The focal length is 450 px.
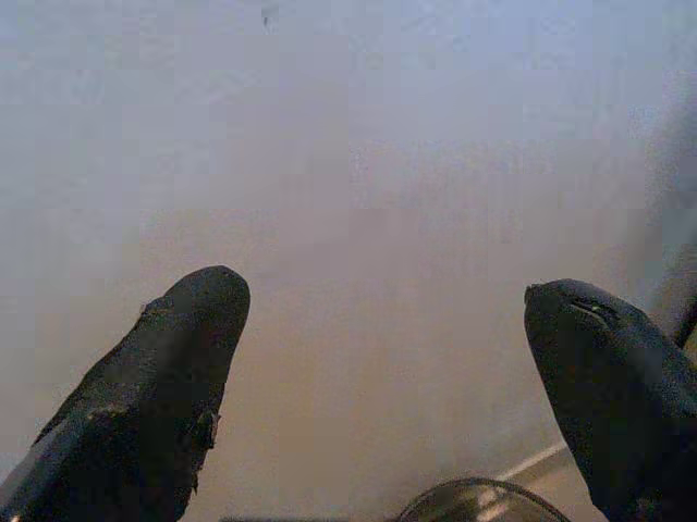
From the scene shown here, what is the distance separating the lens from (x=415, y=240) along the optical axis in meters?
0.308

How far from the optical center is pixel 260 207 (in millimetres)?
240

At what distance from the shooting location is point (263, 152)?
0.223 meters

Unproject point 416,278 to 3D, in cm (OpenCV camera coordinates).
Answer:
(4.8, 1.4, 33.3)

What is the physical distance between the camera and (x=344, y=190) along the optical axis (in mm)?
257

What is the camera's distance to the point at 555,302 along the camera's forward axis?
0.090 metres

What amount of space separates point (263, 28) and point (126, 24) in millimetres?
53

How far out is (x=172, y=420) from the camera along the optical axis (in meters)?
0.067

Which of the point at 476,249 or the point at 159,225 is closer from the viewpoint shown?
the point at 159,225

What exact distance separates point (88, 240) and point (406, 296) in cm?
21.5

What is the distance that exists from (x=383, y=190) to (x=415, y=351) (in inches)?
7.05

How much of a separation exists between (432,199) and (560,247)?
0.162 meters

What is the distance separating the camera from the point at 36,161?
0.611 feet

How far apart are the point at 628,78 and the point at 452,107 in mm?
138

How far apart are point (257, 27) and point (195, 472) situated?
0.178 meters

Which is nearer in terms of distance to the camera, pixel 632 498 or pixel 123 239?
pixel 632 498

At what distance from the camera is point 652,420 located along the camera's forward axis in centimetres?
6.2

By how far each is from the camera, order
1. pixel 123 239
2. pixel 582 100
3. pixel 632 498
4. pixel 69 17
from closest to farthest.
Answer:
pixel 632 498
pixel 69 17
pixel 123 239
pixel 582 100

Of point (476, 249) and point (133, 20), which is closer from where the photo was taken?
point (133, 20)

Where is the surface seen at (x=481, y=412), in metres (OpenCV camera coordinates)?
(0.157, 0.185, 0.536)

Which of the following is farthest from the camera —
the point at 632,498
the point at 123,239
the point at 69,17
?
the point at 123,239

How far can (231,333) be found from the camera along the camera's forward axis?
0.092m

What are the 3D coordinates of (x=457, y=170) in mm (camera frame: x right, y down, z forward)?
(68, -58, 284)
